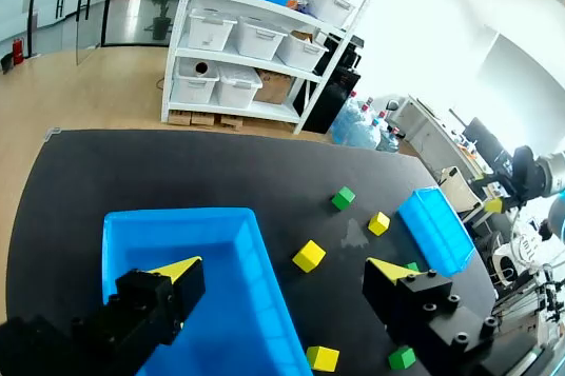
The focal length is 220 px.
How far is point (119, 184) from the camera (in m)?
0.266
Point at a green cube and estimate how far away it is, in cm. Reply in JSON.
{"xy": [344, 197], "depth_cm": 40.5}
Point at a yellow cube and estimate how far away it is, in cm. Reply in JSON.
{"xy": [311, 254], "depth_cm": 29.5}
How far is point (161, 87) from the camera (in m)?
1.641
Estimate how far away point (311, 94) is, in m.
1.699
